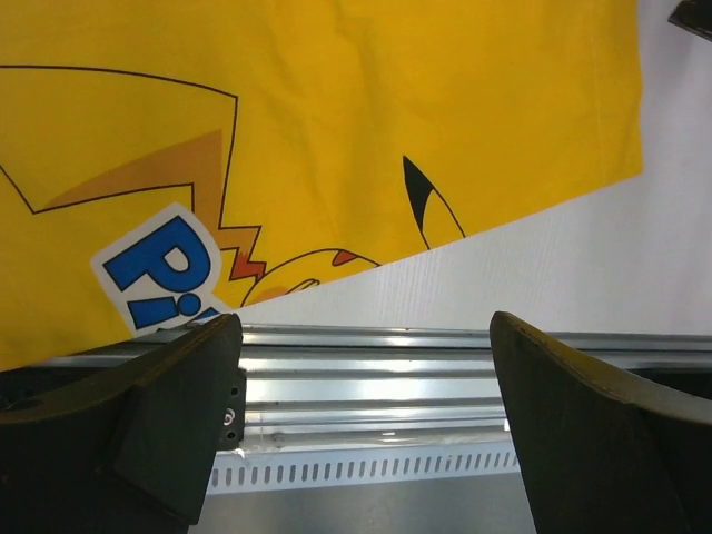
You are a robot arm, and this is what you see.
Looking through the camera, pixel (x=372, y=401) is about 39cm away.
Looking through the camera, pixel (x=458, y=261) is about 37cm away.
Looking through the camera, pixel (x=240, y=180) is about 31cm away.
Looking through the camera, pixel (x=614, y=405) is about 7cm away.
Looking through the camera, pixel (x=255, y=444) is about 37cm away.
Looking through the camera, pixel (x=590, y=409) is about 8cm away.
